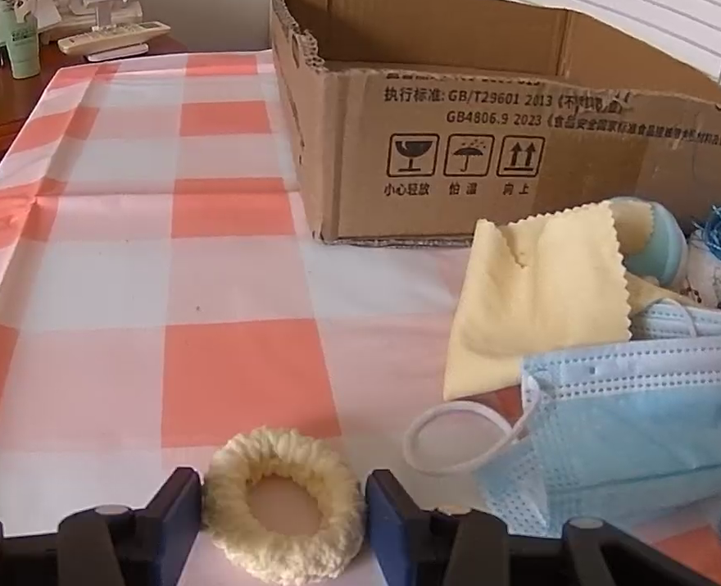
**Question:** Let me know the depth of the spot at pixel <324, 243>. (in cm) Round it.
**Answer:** 26cm.

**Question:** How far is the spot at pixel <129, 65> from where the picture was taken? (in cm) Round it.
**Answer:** 44cm.

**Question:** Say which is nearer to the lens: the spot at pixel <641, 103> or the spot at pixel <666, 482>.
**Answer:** The spot at pixel <666, 482>.

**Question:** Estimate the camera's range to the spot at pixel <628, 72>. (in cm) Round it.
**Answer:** 40cm.

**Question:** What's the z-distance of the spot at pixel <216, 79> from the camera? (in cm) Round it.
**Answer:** 43cm.

